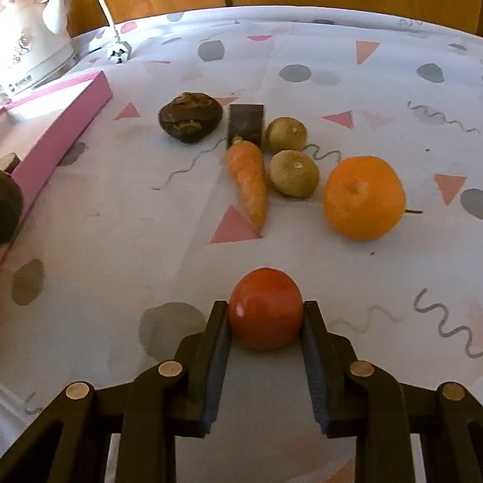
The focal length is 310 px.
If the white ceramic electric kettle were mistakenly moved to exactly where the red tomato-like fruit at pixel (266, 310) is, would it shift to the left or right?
Right
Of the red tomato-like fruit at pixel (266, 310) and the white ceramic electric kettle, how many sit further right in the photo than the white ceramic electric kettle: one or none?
One
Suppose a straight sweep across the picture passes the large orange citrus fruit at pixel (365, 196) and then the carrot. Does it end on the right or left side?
Left
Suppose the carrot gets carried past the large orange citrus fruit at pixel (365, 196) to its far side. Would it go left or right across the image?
Right
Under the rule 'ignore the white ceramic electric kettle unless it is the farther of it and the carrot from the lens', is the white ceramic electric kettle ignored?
No
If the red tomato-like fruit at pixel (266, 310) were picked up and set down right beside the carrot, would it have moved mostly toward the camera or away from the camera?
Away from the camera
